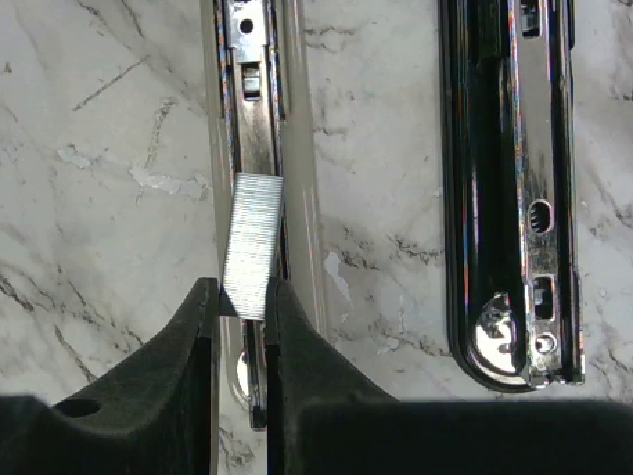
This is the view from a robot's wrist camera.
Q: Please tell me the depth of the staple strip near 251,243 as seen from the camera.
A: 14.6 centimetres.
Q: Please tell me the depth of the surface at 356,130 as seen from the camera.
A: 19.9 centimetres.
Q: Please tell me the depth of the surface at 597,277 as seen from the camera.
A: 20.8 centimetres.
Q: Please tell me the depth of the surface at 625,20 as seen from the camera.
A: 19.3 centimetres.
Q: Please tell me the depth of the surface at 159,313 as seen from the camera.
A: 21.2 centimetres.
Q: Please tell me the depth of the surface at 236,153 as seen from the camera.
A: 17.6 centimetres.
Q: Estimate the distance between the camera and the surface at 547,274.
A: 17.8 centimetres.
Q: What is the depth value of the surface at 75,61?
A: 19.5 centimetres.
